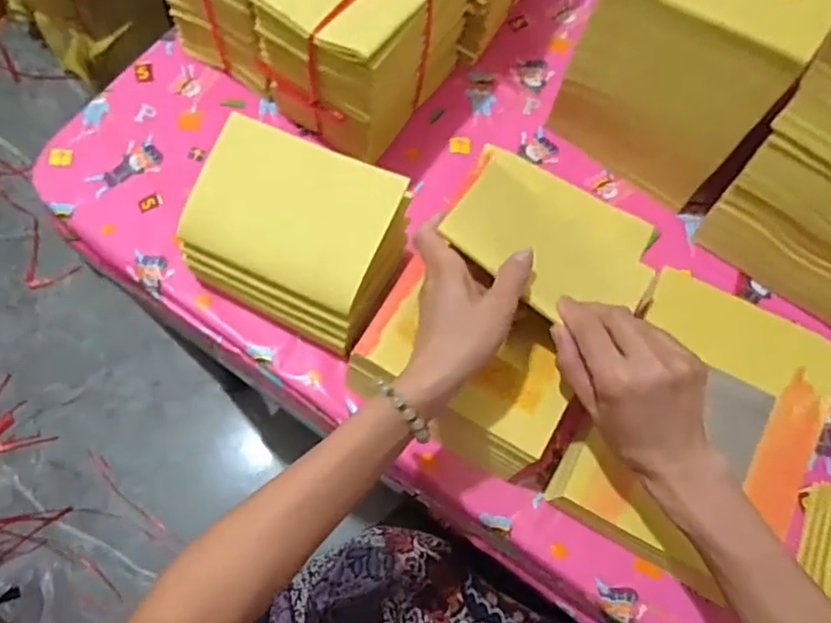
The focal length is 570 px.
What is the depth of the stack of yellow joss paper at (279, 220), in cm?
48.8
